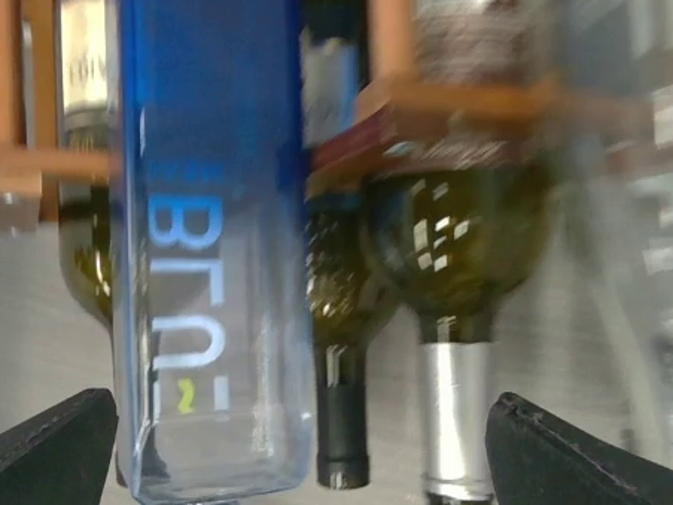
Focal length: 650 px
In order to be centred horizontally, the blue bottle at (212, 321) would have to be shifted to the right.
The wine bottle at (457, 198), as compared with the blue bottle at (212, 321), is found further to the right in the image.
In image terms, the vertical direction the blue bottle at (212, 321) must move to reach the wine bottle at (457, 198) is up.
